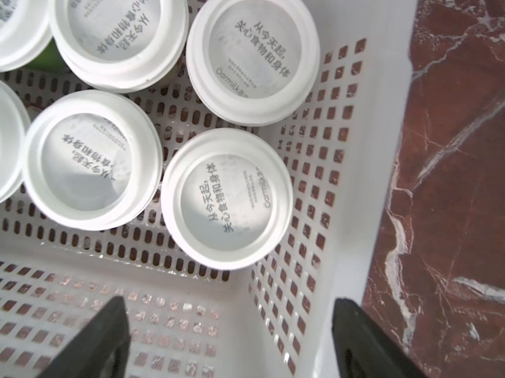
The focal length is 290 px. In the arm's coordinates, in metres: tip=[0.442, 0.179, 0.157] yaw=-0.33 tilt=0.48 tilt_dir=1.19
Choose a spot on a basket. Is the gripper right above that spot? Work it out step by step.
Basket: at (379, 76)
Going straight down, the gripper lands at: (227, 252)
Gap right in the picture ≈ 0.068 m
Gap up in the picture ≈ 0.083 m
Picture right, in the arm's axes = (cos(yaw), sin(yaw)) = (cos(-0.33), sin(-0.33)) = (0.946, -0.324)
Picture up, in the arm's axes = (-sin(yaw), cos(yaw)) = (0.324, 0.946)
Move = gap right · picture right + gap up · picture up = 0.068 · (0.946, -0.324) + 0.083 · (0.324, 0.946) = (0.091, 0.056) m
Target = tip + move = (0.442, 0.179) + (0.091, 0.056) = (0.533, 0.235) m
Length of the move = √(0.091² + 0.056²) = 0.107 m
Lined up (within 0.02 m)? 0.107 ≥ 0.02, so no
